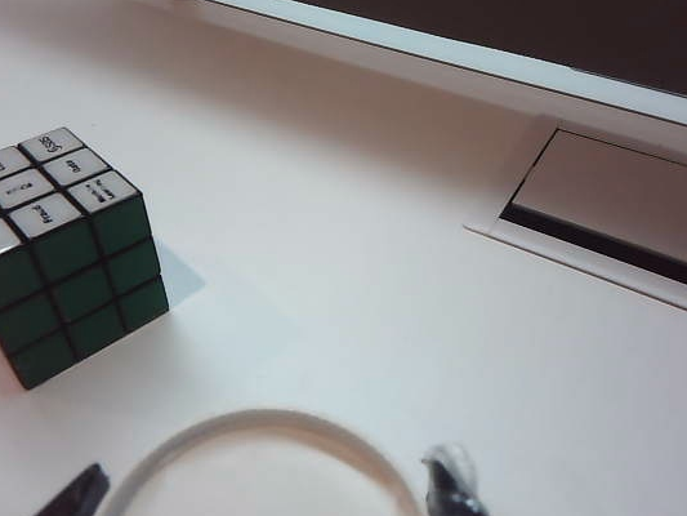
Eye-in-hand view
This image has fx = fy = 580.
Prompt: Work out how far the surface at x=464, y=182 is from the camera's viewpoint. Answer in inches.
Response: 11.8 in

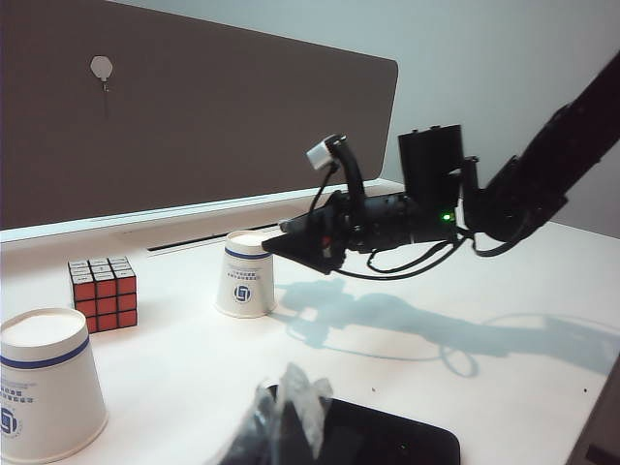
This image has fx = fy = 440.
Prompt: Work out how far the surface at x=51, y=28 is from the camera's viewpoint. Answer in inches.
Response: 23.0 in

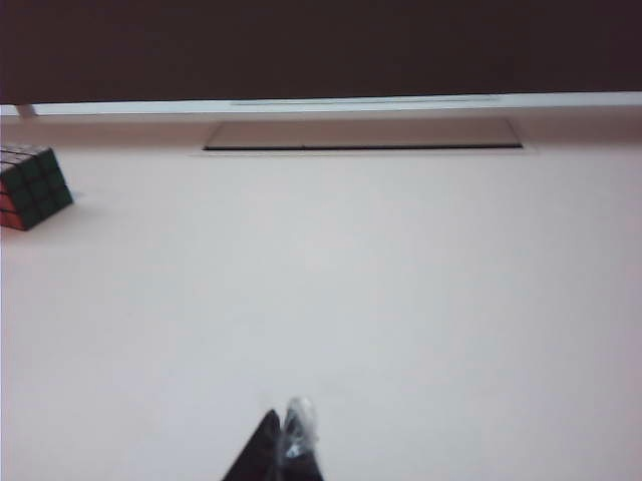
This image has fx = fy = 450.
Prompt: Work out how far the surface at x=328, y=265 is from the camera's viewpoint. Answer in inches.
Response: 13.9 in

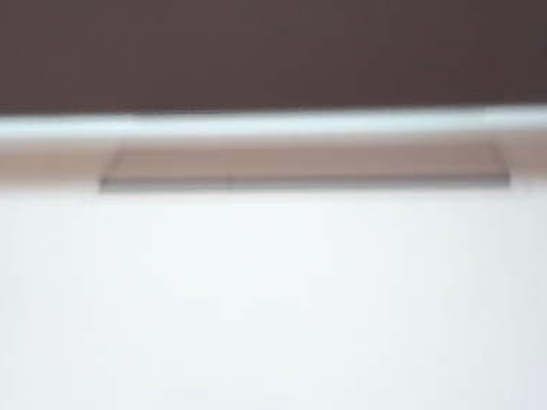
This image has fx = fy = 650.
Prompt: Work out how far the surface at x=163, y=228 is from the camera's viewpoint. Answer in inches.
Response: 20.9 in

